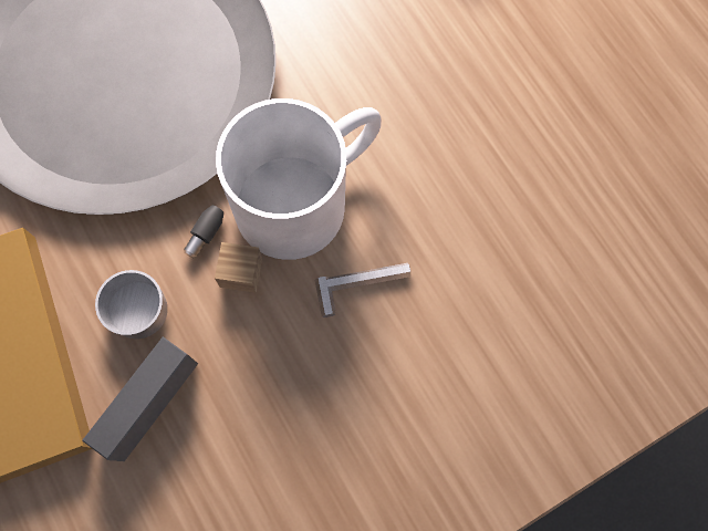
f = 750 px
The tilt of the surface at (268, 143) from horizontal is 90 degrees.
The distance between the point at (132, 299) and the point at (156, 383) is 3in.
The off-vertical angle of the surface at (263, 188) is 90 degrees.
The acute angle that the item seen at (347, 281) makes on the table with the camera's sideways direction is 11 degrees.
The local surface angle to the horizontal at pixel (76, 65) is 0 degrees.
